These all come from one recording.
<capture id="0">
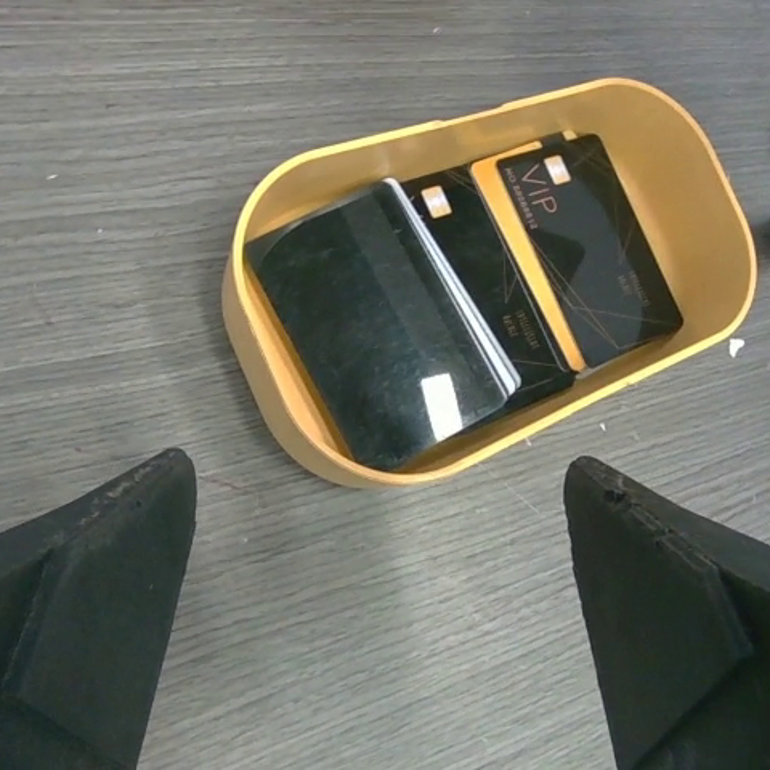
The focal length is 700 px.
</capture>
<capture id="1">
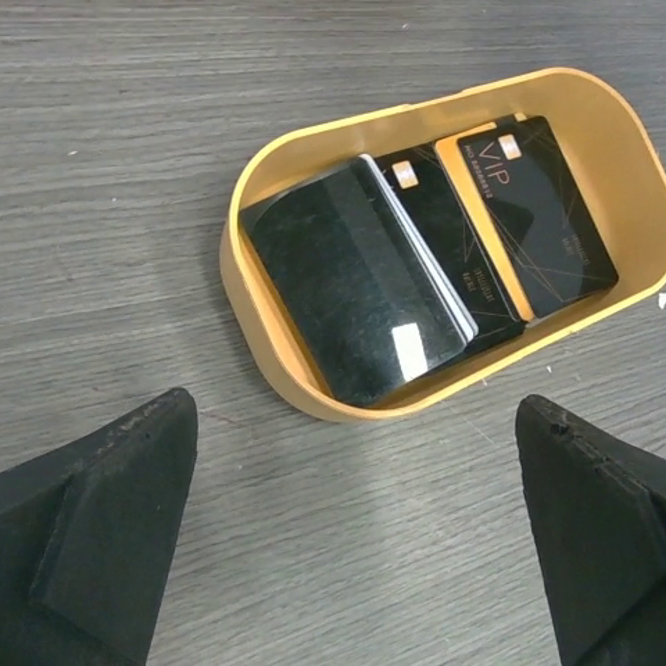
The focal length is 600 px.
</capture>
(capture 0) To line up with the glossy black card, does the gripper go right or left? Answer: right
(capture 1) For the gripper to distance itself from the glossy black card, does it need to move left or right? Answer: left
